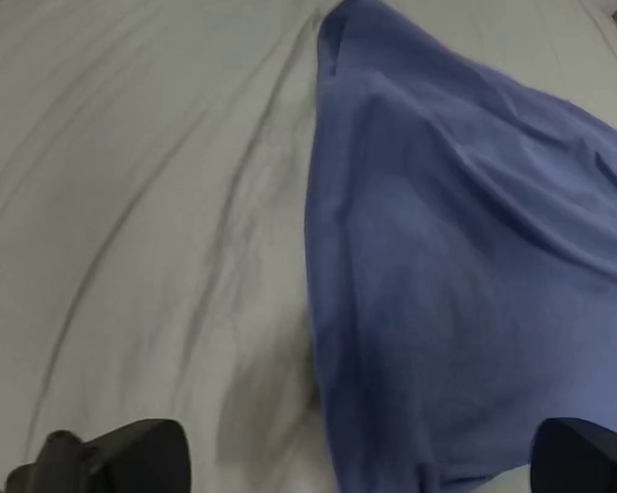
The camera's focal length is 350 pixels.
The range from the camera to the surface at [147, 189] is 14.6 cm.
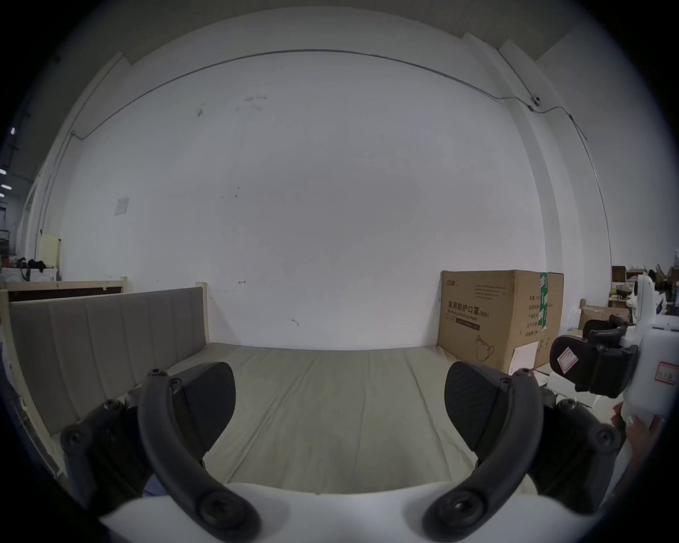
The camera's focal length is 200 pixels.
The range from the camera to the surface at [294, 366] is 89.1 cm.
